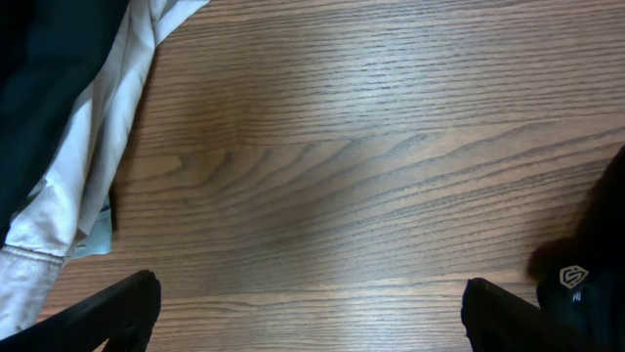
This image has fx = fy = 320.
**how far is the hand from the cloth at column 53, row 223 at the finger tips**
0.151 metres

**Along the approach direction, how far must the gripper still advance to reach the black garment at column 57, row 32?**
0.086 metres

**In the wrist view, how should the gripper be shifted to sit in line with the black garment at column 57, row 32?**
Left 0.116 metres; up 0.068 metres

